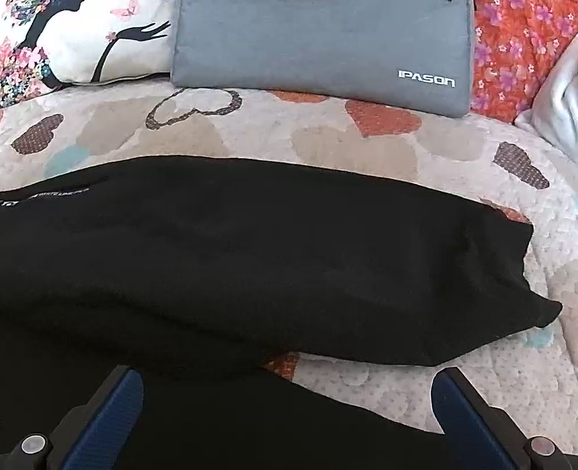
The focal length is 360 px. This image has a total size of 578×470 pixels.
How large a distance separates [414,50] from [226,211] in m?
0.324

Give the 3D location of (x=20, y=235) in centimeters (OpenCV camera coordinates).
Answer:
(-19.0, -0.4, 20.2)

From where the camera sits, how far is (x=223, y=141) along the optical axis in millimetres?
309

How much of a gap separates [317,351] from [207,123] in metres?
0.264

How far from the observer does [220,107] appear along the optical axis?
0.367m

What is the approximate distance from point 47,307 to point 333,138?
0.890 ft

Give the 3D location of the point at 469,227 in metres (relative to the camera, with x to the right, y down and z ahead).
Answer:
(0.125, -0.007, 0.225)

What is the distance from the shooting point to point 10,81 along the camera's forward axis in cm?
37.9

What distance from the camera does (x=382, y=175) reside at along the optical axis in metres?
0.285

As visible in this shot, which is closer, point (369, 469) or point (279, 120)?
point (369, 469)

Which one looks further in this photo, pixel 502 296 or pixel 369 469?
pixel 502 296

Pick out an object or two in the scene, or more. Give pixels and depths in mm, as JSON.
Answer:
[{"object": "grey laptop bag", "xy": [322, 0], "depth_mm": 368}, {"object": "black pants", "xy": [206, 260], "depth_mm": 181}, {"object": "heart-print quilt", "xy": [409, 137], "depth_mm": 339}]

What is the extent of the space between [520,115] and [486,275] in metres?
0.456

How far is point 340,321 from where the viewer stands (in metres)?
0.150

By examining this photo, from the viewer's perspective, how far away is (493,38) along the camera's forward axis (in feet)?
1.363

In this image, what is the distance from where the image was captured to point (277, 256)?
19.4 cm

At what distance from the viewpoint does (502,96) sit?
0.473 m

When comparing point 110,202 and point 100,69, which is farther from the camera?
point 100,69
